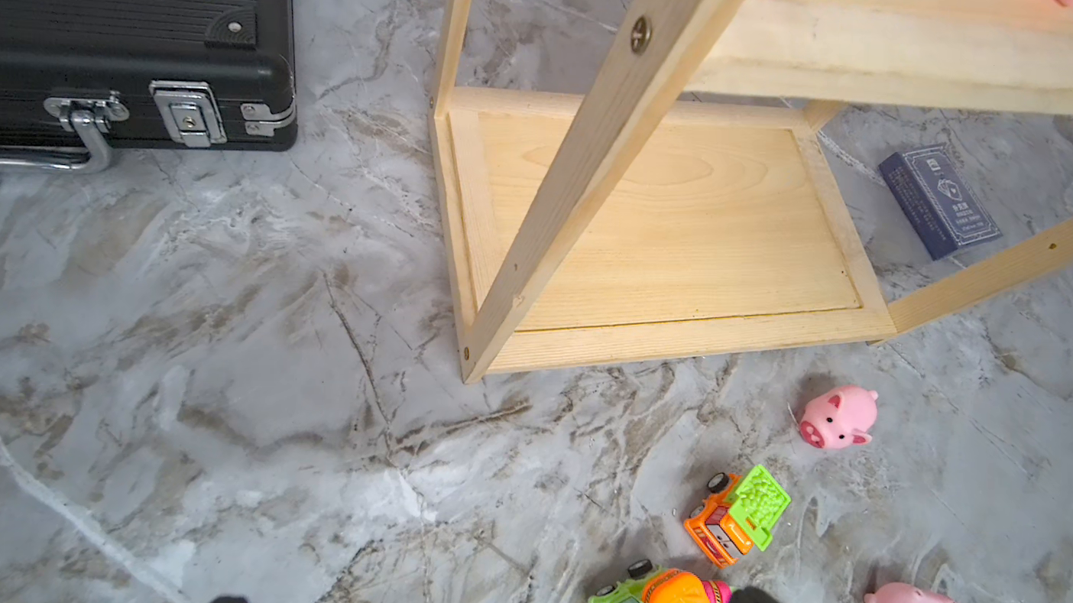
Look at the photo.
[request] quick check: the rack or the blue box closer to cam?
[reply] the rack
[request] For a 7 centimetres opening, is the blue box narrow enough?
[reply] yes
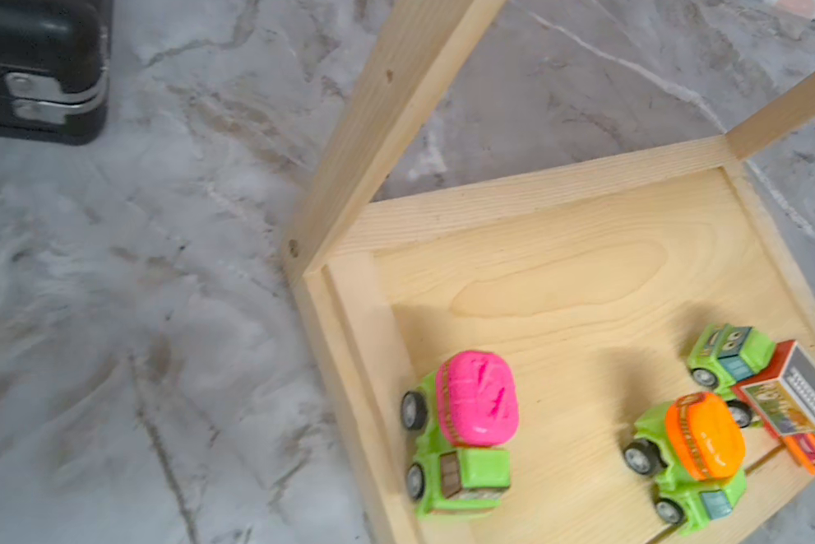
[request] For a 7 centimetres opening, is the toy truck seen at column 462, row 408 narrow enough?
[reply] yes
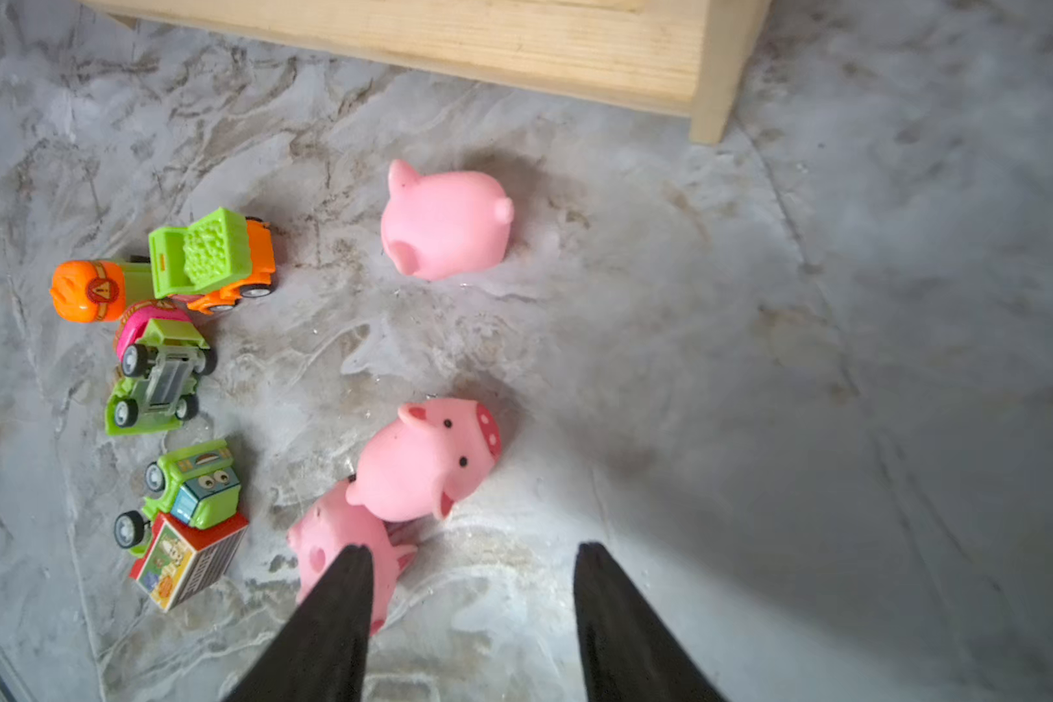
[request] For a 2 centimetres opening, is the pink pig seen at column 447, row 218 narrow enough?
[reply] no
